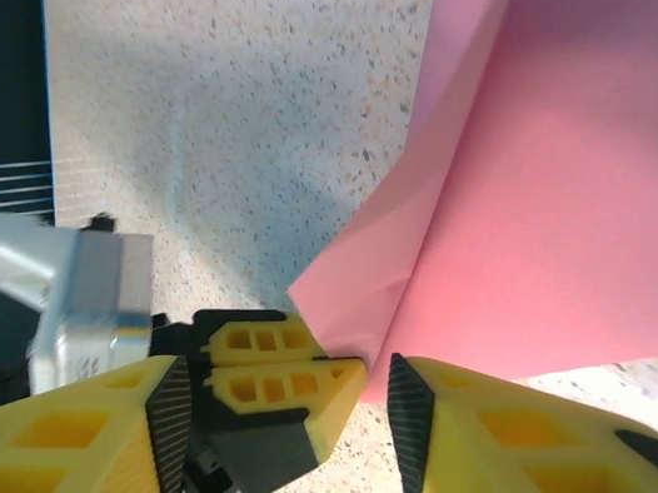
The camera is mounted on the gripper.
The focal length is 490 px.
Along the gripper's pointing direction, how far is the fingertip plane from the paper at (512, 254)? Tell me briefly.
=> Approximately 7 cm.
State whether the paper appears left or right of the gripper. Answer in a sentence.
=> I'm going with right.
